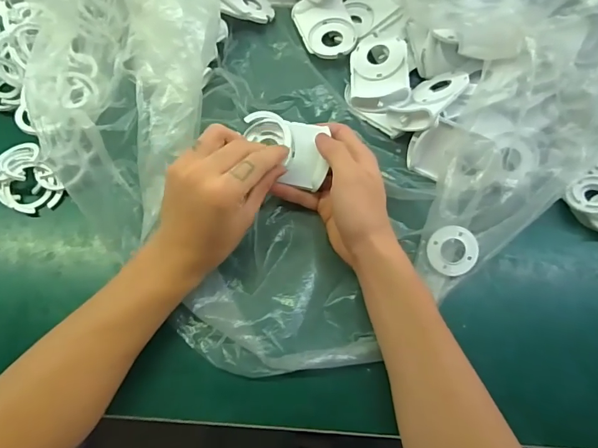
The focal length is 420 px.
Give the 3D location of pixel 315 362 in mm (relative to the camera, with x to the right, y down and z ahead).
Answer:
(13, 112, 338)

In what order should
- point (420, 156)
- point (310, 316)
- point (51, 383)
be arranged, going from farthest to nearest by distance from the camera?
1. point (420, 156)
2. point (310, 316)
3. point (51, 383)

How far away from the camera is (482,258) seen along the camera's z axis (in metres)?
0.377

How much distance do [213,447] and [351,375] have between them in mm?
218

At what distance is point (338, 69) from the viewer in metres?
0.457

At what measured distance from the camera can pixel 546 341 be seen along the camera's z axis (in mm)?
383

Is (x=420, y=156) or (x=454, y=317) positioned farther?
(x=420, y=156)

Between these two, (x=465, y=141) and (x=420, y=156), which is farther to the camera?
(x=420, y=156)

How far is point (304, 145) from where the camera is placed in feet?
1.233

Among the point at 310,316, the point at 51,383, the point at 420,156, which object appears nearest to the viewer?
the point at 51,383

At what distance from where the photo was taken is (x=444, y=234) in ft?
1.233

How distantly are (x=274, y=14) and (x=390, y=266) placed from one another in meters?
0.332

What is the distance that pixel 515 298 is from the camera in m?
0.389

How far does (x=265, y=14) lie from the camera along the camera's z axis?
47.0 cm

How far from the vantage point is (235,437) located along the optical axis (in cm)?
47.7

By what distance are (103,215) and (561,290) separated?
42.4 cm

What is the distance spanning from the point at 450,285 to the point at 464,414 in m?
0.114

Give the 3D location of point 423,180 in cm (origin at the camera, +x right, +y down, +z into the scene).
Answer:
(12.3, -4.3, 41.3)

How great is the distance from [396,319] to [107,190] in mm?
275

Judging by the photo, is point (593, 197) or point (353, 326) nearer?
point (353, 326)

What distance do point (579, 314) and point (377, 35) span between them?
33.7cm

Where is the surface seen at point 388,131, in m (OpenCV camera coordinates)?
(0.091, -0.095, 0.427)

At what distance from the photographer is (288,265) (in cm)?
37.4
